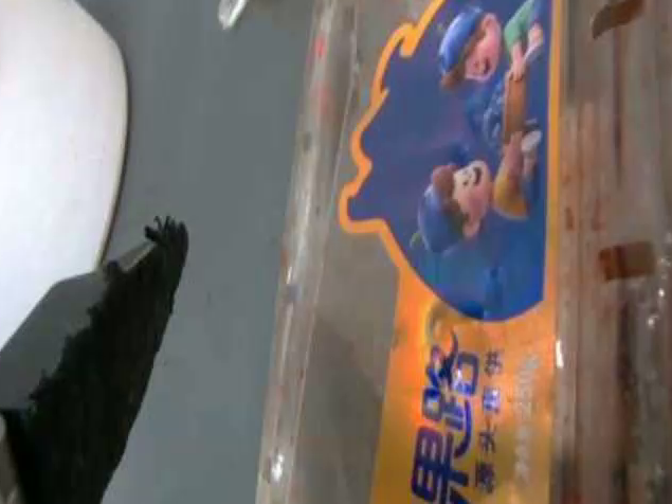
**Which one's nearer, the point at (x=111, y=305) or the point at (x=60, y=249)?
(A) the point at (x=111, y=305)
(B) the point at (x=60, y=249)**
A

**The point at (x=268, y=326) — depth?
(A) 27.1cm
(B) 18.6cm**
B

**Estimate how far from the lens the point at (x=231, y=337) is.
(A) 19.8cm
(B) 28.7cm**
A

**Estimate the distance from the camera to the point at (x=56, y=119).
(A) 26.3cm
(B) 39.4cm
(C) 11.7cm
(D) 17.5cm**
A

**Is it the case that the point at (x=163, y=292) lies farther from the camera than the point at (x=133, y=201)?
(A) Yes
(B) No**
B

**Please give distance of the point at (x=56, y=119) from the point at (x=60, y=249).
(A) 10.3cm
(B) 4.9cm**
B

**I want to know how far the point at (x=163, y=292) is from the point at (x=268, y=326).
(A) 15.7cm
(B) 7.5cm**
B

